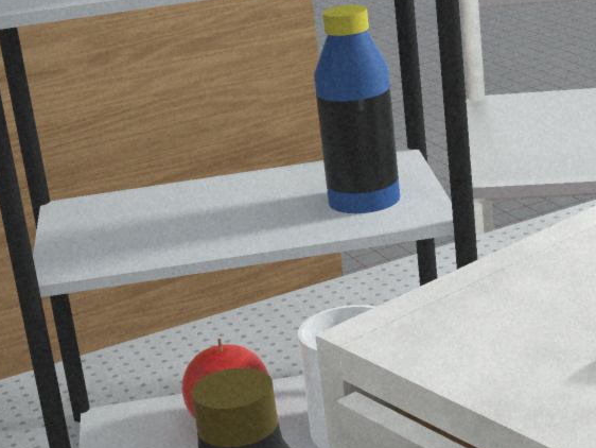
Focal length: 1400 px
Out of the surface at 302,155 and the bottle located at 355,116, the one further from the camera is the surface at 302,155.
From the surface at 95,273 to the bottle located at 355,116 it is twenty centimetres.
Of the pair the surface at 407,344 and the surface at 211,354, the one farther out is the surface at 211,354.
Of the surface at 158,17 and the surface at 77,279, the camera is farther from the surface at 158,17.
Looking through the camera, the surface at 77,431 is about one hundred twelve centimetres away.
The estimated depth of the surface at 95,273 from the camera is ninety-three centimetres.
